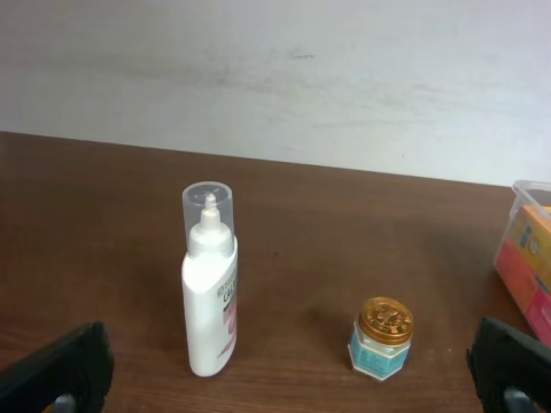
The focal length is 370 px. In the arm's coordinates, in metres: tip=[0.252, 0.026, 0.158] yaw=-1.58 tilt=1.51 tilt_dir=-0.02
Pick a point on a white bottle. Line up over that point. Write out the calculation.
White bottle: at (210, 259)
Going straight down, the gripper lands: below the picture
Gap right in the picture ~ -0.044 m
Gap up in the picture ~ 0.115 m
Picture right, in the arm's axes = (cos(yaw), sin(yaw)) = (cos(-1.58), sin(-1.58)) = (-0.009, -1.000)
Picture up, in the arm's axes = (-sin(yaw), cos(yaw)) = (1.000, -0.009)
Move = gap right * picture right + gap up * picture up = -0.044 * (-0.009, -1.000) + 0.115 * (1.000, -0.009) = (0.115, 0.043) m
New position = tip + move = (0.252, 0.026) + (0.115, 0.043) = (0.367, 0.069) m
Length of the move = sqrt(0.115**2 + 0.043**2) = 0.123 m
Lined up before the move (within 0.02 m)? 0.123 >= 0.02, so no
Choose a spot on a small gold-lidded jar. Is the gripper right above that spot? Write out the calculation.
Small gold-lidded jar: at (379, 345)
Going straight down, the gripper lands: below the picture
Gap right in the picture ~ 0.074 m
Gap up in the picture ~ 0.115 m
Picture right, in the arm's axes = (cos(yaw), sin(yaw)) = (cos(-1.58), sin(-1.58)) = (-0.009, -1.000)
Picture up, in the arm's axes = (-sin(yaw), cos(yaw)) = (1.000, -0.009)
Move = gap right * picture right + gap up * picture up = 0.074 * (-0.009, -1.000) + 0.115 * (1.000, -0.009) = (0.114, -0.075) m
New position = tip + move = (0.252, 0.026) + (0.114, -0.075) = (0.366, -0.049) m
Length of the move = sqrt(0.114**2 + (-0.075)**2) = 0.136 m
Lined up (within 0.02 m)? 0.136 >= 0.02, so no
